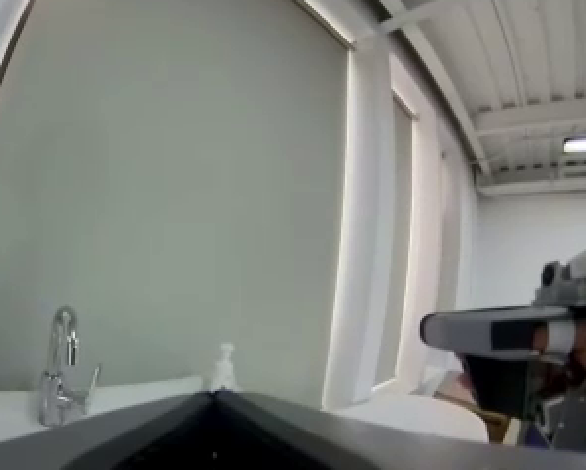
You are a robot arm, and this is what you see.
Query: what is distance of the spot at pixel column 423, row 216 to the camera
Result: Maybe 2.33 meters.
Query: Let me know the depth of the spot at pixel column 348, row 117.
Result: 1.65 meters from the camera.
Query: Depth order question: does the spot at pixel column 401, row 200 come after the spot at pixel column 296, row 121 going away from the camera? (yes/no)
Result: Yes.
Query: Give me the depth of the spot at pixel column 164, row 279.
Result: About 0.79 meters.
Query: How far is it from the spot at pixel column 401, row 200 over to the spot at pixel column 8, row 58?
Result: approx 2.23 meters
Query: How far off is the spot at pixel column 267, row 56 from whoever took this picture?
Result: Depth: 1.17 meters.
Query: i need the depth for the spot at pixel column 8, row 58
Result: The camera is 0.46 meters from the spot at pixel column 8, row 58.
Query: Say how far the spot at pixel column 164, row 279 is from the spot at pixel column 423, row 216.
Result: It's about 2.08 meters.
